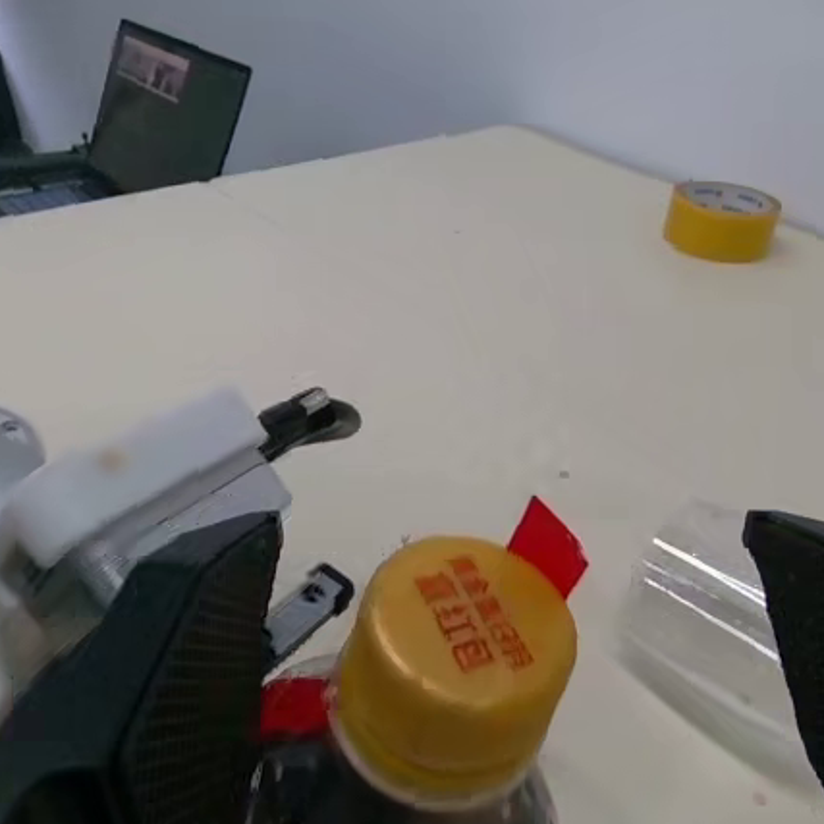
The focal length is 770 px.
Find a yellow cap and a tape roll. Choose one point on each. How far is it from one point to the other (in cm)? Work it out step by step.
Yellow cap: at (456, 664), depth ≈ 9.0 cm
Tape roll: at (718, 220), depth ≈ 60.7 cm
Offset in the image plane ≈ 30.9 cm
Depth offset = 60.7 − 9.0 = 51.7 cm
Total distance = √(offset in the image plane² + depth offset²) = √(30.9² + 51.7²) = 60.2 cm
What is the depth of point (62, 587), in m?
0.134
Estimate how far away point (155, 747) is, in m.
0.062
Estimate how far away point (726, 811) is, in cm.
25.5
